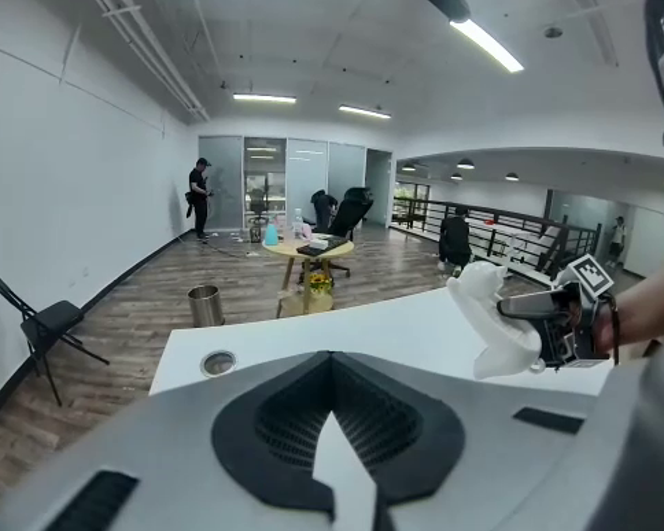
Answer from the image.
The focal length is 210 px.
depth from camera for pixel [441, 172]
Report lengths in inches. 214 in
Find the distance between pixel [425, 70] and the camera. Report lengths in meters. 2.96 m
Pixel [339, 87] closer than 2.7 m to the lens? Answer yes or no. no
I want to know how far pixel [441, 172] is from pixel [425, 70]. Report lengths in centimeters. 305 cm
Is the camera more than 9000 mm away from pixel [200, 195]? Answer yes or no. no
